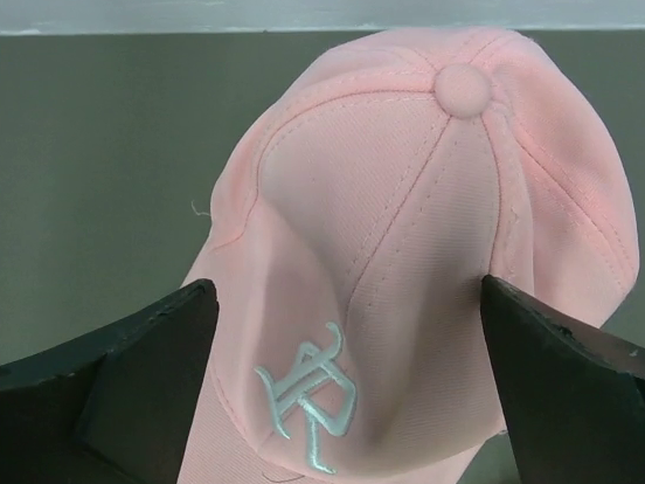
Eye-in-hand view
A person stands opposite the camera, facing it. Is 'reach right from the white logo at x=316, y=367' the right advice for getting the pink cap at x=429, y=160?
no
If the picture were mirrored top-to-bottom, would the pink cap at x=429, y=160 then sit nearer the top edge than the white logo at x=316, y=367?
no
If the pink cap at x=429, y=160 is to end up where the white logo at x=316, y=367 is now, must it go left or right in the camera view?
left
